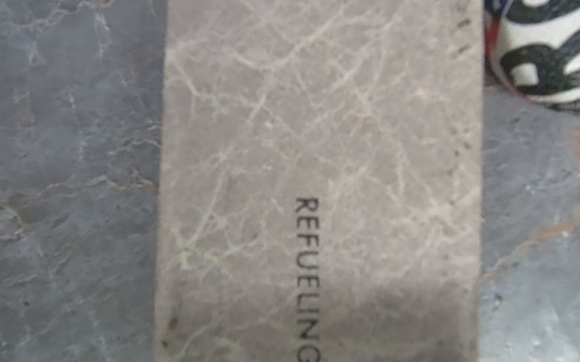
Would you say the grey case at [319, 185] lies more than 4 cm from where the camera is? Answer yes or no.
Yes
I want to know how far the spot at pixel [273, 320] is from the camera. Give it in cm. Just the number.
7.4
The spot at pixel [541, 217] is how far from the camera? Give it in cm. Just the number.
10.6
